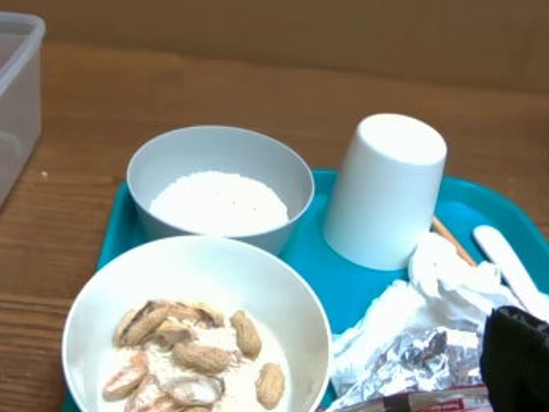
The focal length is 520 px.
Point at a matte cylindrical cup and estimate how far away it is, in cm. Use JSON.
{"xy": [376, 224], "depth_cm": 32.5}
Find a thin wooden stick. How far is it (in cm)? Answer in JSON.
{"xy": [437, 224], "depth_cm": 36.1}
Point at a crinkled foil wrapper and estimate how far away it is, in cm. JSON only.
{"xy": [430, 358], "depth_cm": 25.0}
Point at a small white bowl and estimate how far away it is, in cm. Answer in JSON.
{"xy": [200, 268], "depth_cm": 28.3}
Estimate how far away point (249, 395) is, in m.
0.25
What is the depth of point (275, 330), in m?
0.27
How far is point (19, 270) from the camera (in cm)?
31.0
